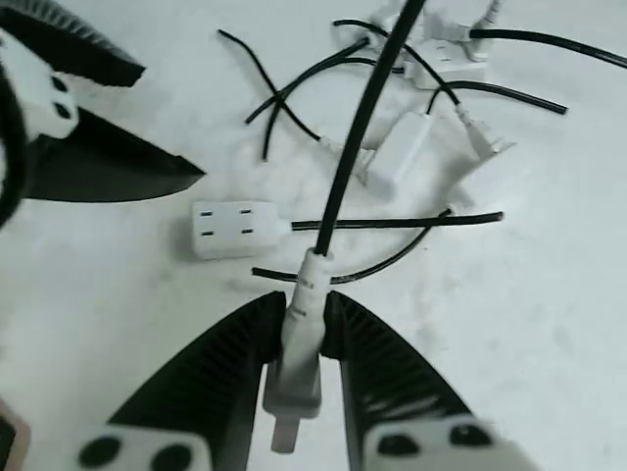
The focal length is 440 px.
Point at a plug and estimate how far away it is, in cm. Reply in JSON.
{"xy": [229, 230], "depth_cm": 25.2}
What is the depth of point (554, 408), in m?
0.234
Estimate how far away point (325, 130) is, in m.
0.293
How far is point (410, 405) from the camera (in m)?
0.086
